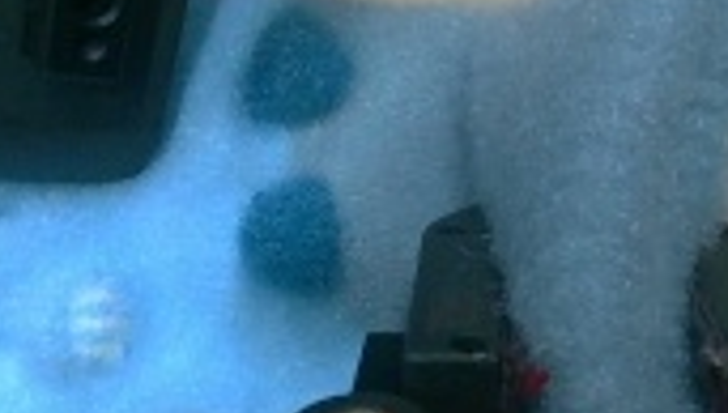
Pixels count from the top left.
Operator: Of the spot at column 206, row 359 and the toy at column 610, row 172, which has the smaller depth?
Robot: Going with the toy at column 610, row 172.
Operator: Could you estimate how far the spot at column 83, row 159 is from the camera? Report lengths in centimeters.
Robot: 11.2 cm or so.
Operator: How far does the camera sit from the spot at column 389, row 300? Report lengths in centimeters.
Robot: Estimated at 10.1 cm.
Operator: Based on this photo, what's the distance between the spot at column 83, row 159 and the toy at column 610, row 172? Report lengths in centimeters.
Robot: Around 6.2 cm, point to point.
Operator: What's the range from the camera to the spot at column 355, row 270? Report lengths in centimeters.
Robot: 10.1 cm, roughly.
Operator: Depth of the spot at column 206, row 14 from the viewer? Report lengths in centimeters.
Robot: It's 10.9 cm away.
